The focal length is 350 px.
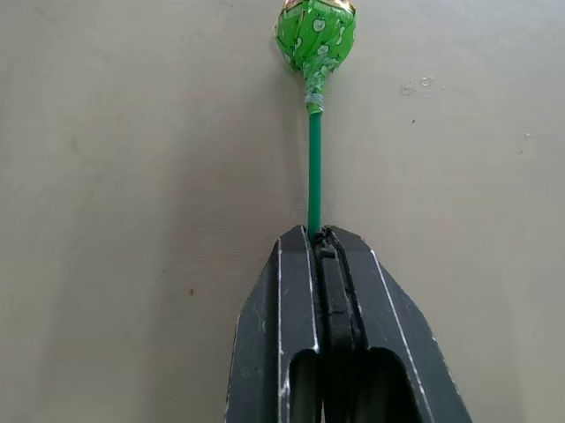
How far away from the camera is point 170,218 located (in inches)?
4.08

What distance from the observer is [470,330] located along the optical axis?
93 mm

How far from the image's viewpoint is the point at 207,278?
0.098 metres

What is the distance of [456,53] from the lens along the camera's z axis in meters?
0.126

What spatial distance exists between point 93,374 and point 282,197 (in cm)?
7.0

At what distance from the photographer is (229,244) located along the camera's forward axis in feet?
0.332

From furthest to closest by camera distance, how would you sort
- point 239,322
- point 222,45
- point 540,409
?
point 222,45 > point 540,409 > point 239,322

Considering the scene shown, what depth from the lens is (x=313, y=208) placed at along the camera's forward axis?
9.3 cm

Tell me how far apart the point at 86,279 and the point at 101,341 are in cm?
1.8

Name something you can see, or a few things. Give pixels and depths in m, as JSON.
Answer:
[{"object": "bright green wrapper", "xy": [317, 36], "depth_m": 0.106}]

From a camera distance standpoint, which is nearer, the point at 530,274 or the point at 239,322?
the point at 239,322

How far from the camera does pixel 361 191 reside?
0.106 metres

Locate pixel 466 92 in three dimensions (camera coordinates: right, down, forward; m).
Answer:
(0.066, -0.042, 0.121)

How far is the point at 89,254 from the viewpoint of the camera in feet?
0.329

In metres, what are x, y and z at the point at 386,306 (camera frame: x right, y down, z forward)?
(0.020, 0.018, 0.064)

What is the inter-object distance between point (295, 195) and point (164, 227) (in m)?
0.040

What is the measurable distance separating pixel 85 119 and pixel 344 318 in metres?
0.105

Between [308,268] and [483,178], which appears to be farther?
[483,178]
